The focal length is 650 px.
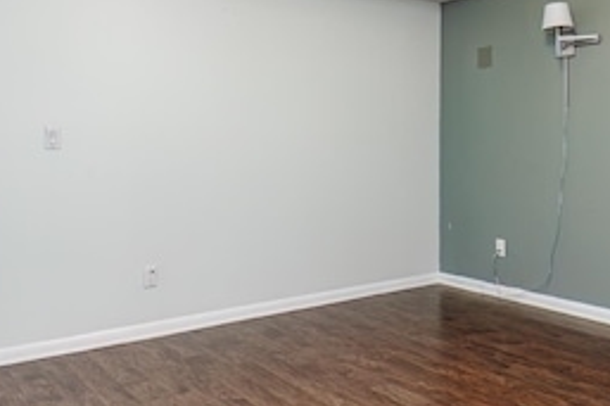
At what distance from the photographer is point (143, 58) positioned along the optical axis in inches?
146

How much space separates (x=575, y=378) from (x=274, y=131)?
2.28 meters

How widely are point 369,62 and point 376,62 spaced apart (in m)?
0.07

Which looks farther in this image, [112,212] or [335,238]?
[335,238]

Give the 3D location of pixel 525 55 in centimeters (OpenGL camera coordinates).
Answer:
(154, 103, -432)

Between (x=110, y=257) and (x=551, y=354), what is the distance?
2.45 meters

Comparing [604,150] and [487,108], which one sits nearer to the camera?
[604,150]

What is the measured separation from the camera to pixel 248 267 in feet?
13.9

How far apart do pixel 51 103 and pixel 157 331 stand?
143 centimetres

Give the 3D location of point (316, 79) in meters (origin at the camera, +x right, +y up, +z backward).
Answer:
(0.09, 0.87, -4.39)

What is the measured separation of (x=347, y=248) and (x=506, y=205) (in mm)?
1173

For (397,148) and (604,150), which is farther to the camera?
(397,148)

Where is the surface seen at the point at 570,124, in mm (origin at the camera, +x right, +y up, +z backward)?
(1735, 521, -4079)

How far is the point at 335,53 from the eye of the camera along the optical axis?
447cm

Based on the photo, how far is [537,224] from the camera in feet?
14.3

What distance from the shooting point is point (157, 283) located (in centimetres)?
389

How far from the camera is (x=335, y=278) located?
4.63 meters

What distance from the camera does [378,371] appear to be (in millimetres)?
3243

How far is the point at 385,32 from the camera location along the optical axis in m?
4.70

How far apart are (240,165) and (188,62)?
0.72 metres

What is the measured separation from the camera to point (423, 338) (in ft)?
12.3
